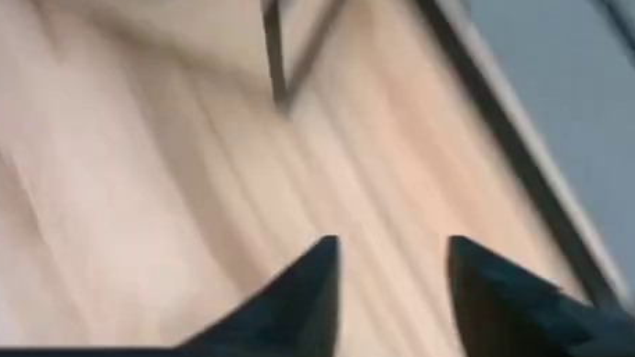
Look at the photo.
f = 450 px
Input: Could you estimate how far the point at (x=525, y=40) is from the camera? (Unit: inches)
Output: ~54.7 inches
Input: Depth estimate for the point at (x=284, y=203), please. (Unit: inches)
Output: ~15.9 inches
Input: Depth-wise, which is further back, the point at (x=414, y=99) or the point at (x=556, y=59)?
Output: The point at (x=556, y=59)
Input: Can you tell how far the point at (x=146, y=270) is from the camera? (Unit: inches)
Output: ~15.3 inches
